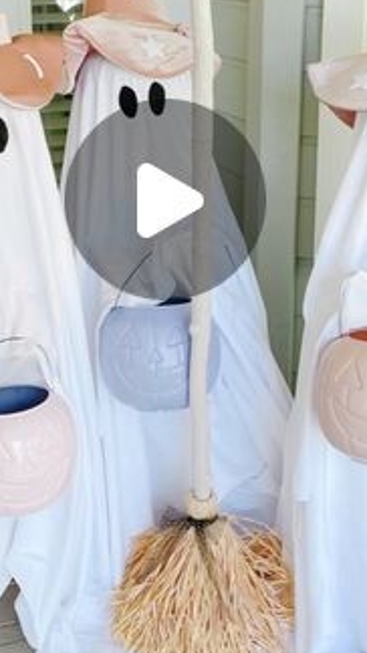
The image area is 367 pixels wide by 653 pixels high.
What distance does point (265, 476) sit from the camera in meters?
1.85

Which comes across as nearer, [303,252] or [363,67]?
[363,67]

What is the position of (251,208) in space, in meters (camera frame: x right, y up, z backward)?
(0.14, 0.24, -2.05)

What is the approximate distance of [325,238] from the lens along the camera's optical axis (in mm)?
1543

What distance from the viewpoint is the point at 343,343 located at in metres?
1.43

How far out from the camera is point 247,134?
1979 millimetres

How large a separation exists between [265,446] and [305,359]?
0.96 ft

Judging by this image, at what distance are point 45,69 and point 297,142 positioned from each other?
0.60m

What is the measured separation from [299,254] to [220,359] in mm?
356

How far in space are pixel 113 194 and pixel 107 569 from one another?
2.06 feet

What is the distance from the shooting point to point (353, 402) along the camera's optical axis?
1.38 m

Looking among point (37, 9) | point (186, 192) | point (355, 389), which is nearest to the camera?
point (355, 389)

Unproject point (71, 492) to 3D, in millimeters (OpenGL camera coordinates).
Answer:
(-179, -263, -1637)

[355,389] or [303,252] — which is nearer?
[355,389]

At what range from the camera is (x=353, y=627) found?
1.64 m

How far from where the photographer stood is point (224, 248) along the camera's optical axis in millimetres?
1693

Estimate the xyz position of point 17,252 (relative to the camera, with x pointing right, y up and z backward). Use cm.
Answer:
(-26, 12, -156)

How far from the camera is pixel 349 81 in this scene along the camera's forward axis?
1.48m

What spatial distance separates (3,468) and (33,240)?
1.17 ft

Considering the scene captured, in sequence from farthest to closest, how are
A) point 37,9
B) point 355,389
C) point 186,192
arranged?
point 37,9 > point 186,192 > point 355,389

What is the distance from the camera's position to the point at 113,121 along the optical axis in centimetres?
163

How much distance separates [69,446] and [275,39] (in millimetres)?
862
